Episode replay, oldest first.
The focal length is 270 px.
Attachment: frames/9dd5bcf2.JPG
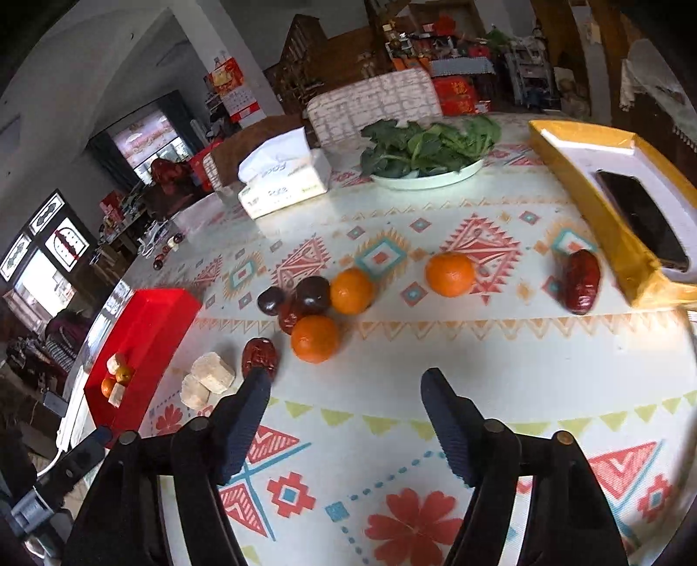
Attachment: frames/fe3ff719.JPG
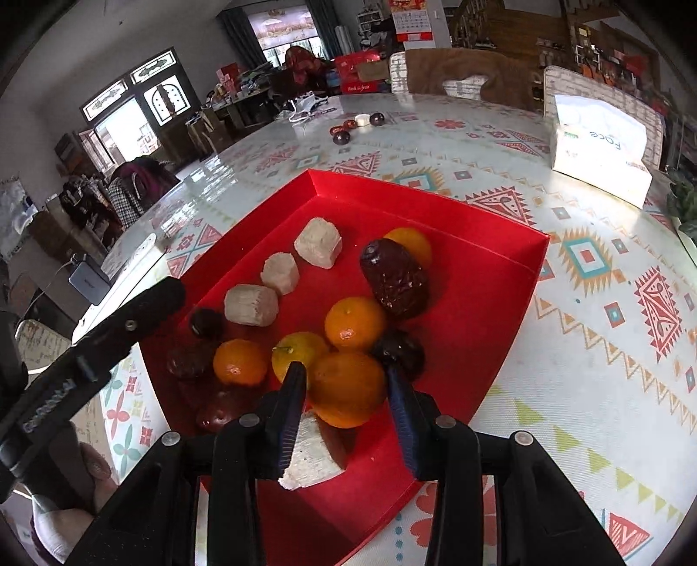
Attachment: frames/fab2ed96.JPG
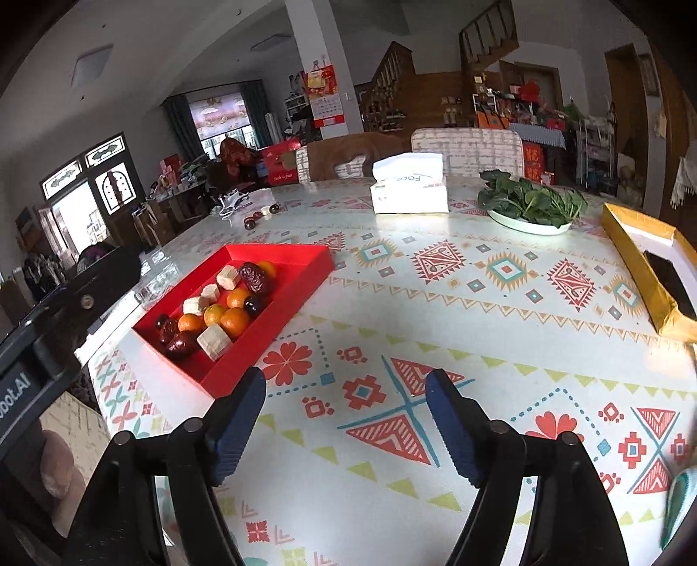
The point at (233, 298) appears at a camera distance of 1 ft.
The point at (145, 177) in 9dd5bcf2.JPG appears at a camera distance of 14 ft.
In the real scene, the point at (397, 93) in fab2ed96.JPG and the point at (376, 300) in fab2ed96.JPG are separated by 14 ft, point to point.
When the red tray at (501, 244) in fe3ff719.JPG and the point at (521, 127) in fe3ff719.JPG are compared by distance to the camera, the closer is the red tray at (501, 244) in fe3ff719.JPG.
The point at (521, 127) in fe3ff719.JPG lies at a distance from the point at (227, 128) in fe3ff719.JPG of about 14 ft.
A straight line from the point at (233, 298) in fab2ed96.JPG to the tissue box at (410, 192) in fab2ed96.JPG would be 1 ft long.
